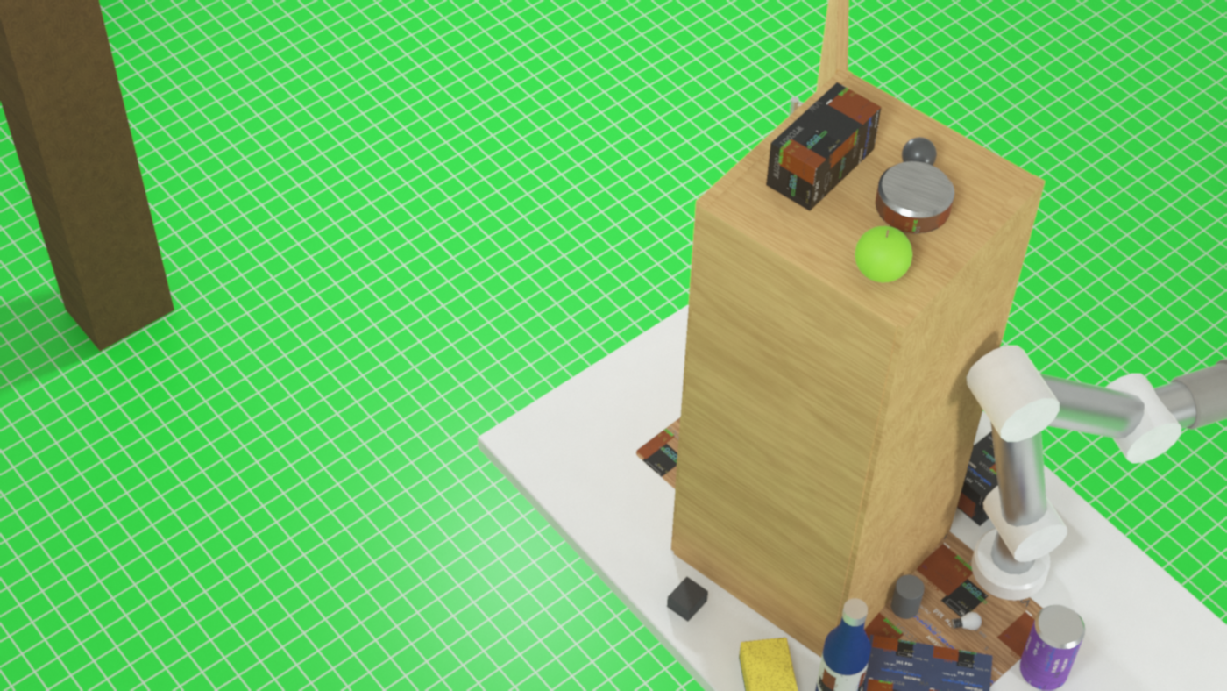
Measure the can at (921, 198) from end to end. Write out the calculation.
Real span ≈ 8.4 cm
Edges: (877, 190), (952, 205)
Span in the image = √((952 − 877)² + (205 − 190)²) = 76 px
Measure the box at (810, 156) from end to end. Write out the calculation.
Real span ≈ 14.6 cm
Edges: (776, 190), (869, 100)
Span in the image = √((869 − 776)² + (190 − 100)²) = 129 px
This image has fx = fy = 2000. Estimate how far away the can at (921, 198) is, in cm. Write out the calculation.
Distance = focal length × real span / span in the image = 2000 × 8.4 / 76 = 221.1 cm
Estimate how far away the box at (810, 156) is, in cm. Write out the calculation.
Distance = focal length × real span / span in the image = 2000 × 14.6 / 129 = 226.4 cm
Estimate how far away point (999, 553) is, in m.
2.75
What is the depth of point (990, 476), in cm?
283.3
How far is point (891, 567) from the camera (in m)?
2.69
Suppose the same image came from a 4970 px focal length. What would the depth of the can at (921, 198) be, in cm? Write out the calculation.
Distance = focal length × real span / span in the image = 4970 × 8.4 / 76 = 549.3 cm
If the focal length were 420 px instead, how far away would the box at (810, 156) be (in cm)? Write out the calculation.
Distance = focal length × real span / span in the image = 420 × 14.6 / 129 = 47.5 cm
